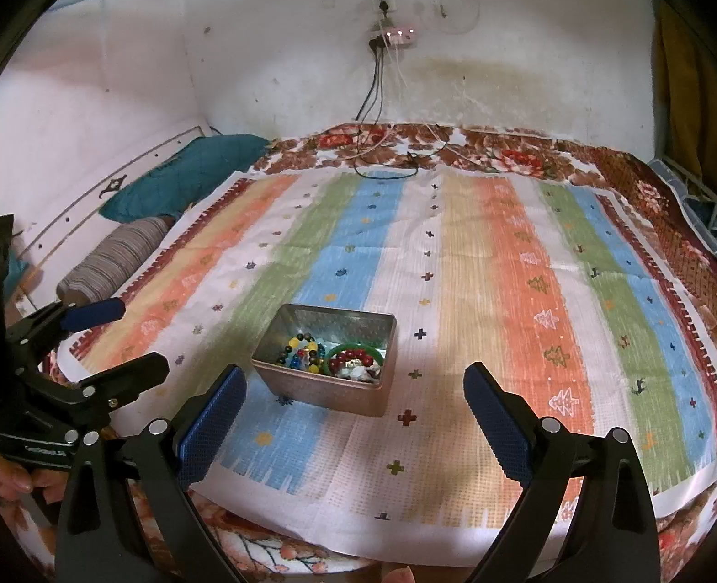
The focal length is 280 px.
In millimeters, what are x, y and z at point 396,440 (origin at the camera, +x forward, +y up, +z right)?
(253, -149, 38)

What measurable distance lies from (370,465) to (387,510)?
0.163 ft

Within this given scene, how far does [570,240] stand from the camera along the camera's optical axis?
466mm

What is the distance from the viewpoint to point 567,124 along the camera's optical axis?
0.712 metres

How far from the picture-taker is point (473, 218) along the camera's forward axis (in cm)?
54.5

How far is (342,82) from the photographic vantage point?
34.64 inches

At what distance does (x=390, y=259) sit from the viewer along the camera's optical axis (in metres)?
0.475

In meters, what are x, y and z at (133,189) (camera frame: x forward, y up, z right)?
(0.737, 0.374, -0.826)

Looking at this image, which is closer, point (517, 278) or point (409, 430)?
point (409, 430)

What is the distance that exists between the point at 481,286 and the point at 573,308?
0.525 ft

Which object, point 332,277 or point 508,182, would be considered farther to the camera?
point 508,182

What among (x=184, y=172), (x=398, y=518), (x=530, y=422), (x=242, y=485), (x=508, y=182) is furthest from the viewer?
(x=184, y=172)

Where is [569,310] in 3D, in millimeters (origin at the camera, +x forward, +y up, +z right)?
(343, -28, 323)

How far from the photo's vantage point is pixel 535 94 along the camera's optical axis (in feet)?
2.267

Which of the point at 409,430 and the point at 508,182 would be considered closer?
the point at 409,430

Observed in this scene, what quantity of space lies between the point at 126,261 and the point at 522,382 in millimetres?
890

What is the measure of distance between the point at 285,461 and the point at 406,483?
122 millimetres

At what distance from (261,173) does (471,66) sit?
2.888ft

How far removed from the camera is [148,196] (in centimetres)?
72.0

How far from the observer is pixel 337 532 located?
17.7cm

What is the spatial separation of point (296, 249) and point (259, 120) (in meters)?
0.939

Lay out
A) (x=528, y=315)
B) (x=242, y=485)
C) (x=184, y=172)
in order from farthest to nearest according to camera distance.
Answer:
(x=184, y=172)
(x=528, y=315)
(x=242, y=485)

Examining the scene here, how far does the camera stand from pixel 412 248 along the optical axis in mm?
486
